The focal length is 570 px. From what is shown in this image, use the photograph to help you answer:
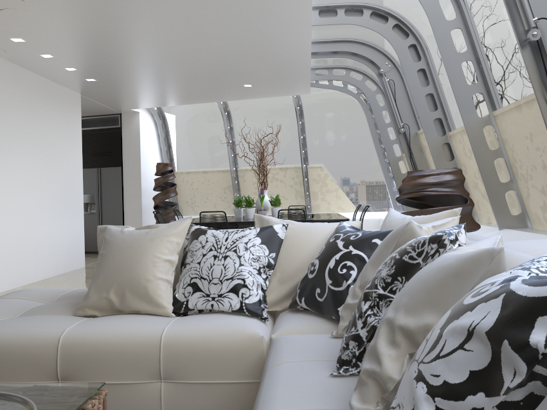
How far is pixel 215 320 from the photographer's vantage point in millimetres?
2630

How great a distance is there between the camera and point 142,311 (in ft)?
9.25

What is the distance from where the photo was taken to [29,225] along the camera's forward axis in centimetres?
769

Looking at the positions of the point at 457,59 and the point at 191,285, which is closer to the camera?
the point at 191,285

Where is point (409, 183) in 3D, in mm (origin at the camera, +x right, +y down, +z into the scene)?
(1007, -159, 4214)

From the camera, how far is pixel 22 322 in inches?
107

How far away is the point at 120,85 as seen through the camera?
8.94 metres

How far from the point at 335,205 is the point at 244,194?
6.51 ft

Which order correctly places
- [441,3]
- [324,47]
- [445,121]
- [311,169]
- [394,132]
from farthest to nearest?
[311,169]
[394,132]
[324,47]
[445,121]
[441,3]

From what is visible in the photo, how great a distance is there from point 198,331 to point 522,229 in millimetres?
3271

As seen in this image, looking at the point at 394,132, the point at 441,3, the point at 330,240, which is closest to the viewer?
the point at 330,240

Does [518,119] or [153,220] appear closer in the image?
[518,119]

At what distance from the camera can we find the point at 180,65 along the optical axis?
305 inches

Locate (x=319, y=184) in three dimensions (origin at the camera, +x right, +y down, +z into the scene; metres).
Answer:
(0.96, -0.42, 11.78)

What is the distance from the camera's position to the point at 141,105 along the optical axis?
424 inches

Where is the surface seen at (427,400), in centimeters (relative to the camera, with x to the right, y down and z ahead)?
(26, 32, 96)

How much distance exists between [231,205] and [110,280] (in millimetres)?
9627

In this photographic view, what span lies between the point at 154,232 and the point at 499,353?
233 cm

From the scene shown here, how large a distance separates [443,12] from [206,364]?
4322mm

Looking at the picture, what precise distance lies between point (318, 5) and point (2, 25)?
3380 millimetres

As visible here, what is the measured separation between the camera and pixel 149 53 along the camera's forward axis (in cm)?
704

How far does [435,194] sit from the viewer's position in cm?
408

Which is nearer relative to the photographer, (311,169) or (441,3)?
(441,3)
